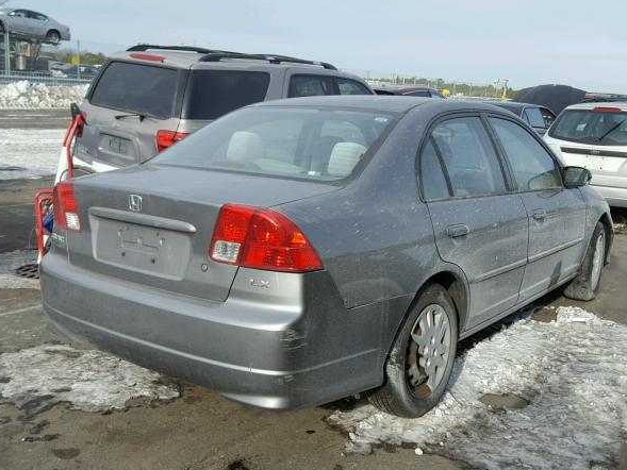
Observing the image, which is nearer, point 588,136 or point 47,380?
point 47,380

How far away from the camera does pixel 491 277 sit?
4.32 metres

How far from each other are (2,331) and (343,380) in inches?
102

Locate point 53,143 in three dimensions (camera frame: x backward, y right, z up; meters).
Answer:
(-16.13, -5.57, 1.98)

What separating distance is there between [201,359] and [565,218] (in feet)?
10.6

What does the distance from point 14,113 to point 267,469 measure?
25451 millimetres

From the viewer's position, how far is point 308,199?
129 inches

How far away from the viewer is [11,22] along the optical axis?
33656mm

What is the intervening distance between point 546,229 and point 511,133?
681mm

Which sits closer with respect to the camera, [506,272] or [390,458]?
[390,458]

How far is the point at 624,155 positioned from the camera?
379 inches

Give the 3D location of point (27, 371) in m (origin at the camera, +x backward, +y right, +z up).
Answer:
(-4.13, -1.57, -0.75)

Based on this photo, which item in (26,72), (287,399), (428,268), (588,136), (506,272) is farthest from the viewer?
(26,72)

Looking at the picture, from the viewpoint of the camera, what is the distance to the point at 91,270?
141 inches

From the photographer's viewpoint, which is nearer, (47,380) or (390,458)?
(390,458)

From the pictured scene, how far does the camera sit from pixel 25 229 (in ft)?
25.6

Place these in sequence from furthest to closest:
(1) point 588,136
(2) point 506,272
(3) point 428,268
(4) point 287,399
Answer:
(1) point 588,136 → (2) point 506,272 → (3) point 428,268 → (4) point 287,399

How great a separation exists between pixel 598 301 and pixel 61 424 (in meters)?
4.54

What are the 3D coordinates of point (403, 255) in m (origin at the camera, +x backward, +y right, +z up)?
(-3.50, 0.42, -0.10)

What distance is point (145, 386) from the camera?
158 inches

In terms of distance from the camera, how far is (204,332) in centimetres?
308

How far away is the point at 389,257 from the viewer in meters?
3.41

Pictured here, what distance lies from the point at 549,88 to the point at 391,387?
21.1 metres
